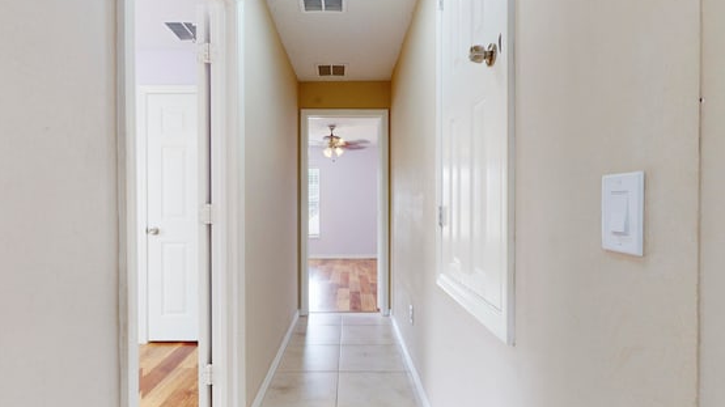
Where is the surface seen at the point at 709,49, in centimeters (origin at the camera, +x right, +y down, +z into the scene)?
(43, -19, 54)

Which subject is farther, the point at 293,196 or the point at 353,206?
the point at 353,206

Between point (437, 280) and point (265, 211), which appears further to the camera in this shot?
point (265, 211)

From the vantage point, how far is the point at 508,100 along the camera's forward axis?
1148mm

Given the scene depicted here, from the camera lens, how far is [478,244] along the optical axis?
4.66ft

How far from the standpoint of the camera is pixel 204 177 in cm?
202

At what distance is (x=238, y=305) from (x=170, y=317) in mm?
1928

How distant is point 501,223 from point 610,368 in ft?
1.66

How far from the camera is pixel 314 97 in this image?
4.40 meters

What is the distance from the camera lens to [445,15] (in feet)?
6.18

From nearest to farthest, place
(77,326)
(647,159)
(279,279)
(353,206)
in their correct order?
(647,159) → (77,326) → (279,279) → (353,206)

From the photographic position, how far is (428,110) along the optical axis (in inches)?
93.0

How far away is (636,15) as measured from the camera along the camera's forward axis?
67 cm

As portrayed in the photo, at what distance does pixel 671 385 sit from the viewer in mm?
603

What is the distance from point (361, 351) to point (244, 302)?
1.53 m

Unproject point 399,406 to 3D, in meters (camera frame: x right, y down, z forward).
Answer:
(0.21, 1.18, 2.49)

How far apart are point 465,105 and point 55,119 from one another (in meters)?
1.24

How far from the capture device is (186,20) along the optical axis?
2992 millimetres

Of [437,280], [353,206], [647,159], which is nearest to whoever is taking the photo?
[647,159]

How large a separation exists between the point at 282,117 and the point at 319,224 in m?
6.14

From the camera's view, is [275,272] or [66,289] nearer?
[66,289]

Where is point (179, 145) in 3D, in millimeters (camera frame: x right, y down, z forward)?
(-1555, -490, 3598)

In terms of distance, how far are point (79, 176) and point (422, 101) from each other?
208 cm
